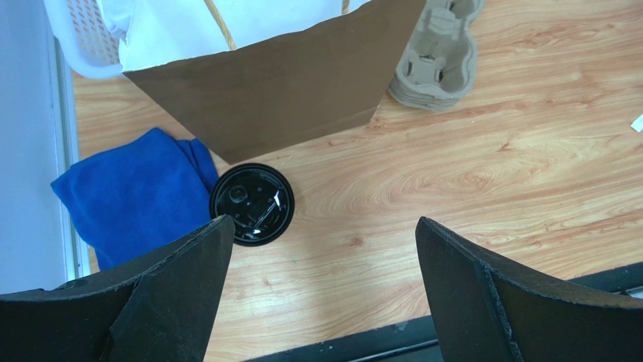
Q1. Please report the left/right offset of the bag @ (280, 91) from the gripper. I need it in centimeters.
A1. The left/right displacement of the bag @ (280, 91) relative to the tool tip is 3.9 centimeters left.

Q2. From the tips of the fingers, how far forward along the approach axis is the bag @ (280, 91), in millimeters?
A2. The fingertips would come level with the bag @ (280, 91) after a forward move of 151 millimeters.

